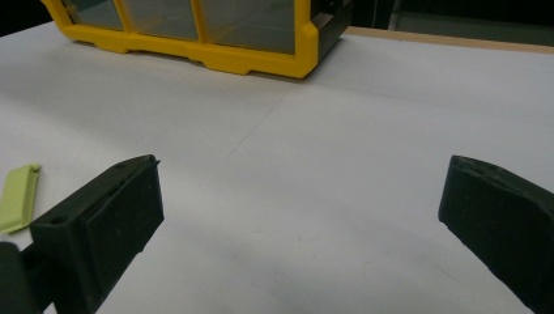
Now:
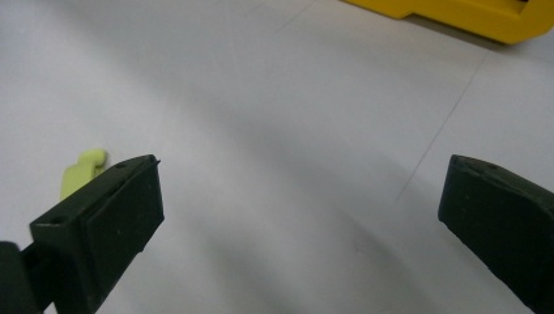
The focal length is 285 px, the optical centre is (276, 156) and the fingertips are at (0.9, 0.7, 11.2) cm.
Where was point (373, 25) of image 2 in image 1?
[229, 80]
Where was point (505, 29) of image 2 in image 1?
[293, 70]
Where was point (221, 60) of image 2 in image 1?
[127, 108]
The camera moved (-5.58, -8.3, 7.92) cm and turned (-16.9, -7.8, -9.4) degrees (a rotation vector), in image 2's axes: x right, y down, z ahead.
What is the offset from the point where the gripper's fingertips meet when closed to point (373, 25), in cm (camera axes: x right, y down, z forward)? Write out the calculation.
Match in image 1: (229, 80)
Lens distortion: small
Without the rotation = (229, 80) rotated by (16.9, 7.8, 9.4) degrees = (287, -24)
Disparity in x = 287 − 373 = -86 px
Pixels from centre = 287 − 276 = 11 px
Depth = (focal length × move right − pixels from centre × move ahead) / disparity = (285 × (-5.58) − 11 × 7.92) / (-86) = (-1590.3 − 87.12) / (-86) = -1677.42 / (-86) = 19.5 cm
Right of the camera = (x − centre x) × depth / focal length = (373 − 276) × 19.5 / 285 = 6.6 cm
Down from the camera = (y − centre y) × depth / focal length = (25 − 156) × 19.5 / 285 = -9.0 cm
From the fingertips = (right, down, depth) − fingertips = (6.6, -9.0, 19.5) − (0.9, 0.7, 11.2) = (5.7, -9.7, 8.3) cm
If I closed now, would that point be between the fingertips? no
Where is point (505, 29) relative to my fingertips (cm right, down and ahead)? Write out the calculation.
Match in image 1: (293, 70)
Lens distortion: small
Without the rotation = (293, 70) rotated by (16.9, 7.8, 9.4) degrees = (362, -29)
Disparity in x = 362 − 505 = -143 px
Pixels from centre = 362 − 276 = 86 px
Depth = (focal length × move right − pixels from centre × move ahead) / disparity = (285 × (-5.58) − 86 × 7.92) / (-143) = (-1590.3 − 681.12) / (-143) = -2271.42 / (-143) = 15.9 cm
Right of the camera ≈ 12.9 cm
Down from the camera ≈ -7.2 cm
From the fingertips = (right, down, depth) − fingertips = (12.9, -7.2, 15.9) − (0.9, 0.7, 11.2) = (12.0, -7.9, 4.7) cm
If I closed now, would that point be between the fingertips? no
